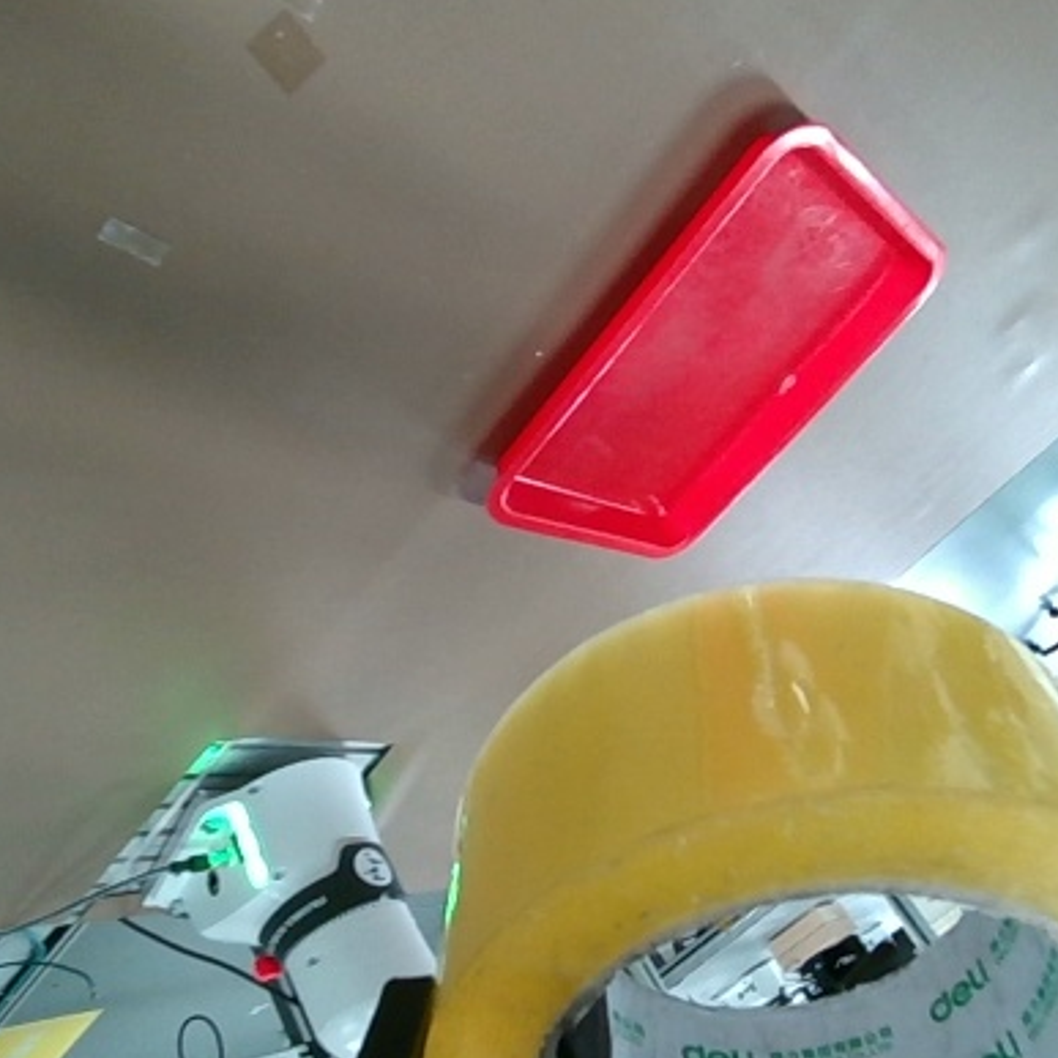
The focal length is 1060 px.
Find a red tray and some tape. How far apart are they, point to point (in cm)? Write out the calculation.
Red tray: at (802, 263), depth ≈ 76.5 cm
Tape: at (739, 750), depth ≈ 12.4 cm
Gap in the image plane ≈ 32.2 cm
Depth gap = 76.5 - 12.4 = 64.1 cm
Straight-line distance = sqrt(gap in the image plane^2 + depth gap^2) = sqrt(32.2^2 + 64.1^2) = 71.7 cm
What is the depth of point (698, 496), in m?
0.930
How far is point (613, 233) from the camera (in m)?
0.655
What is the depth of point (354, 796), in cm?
96.4
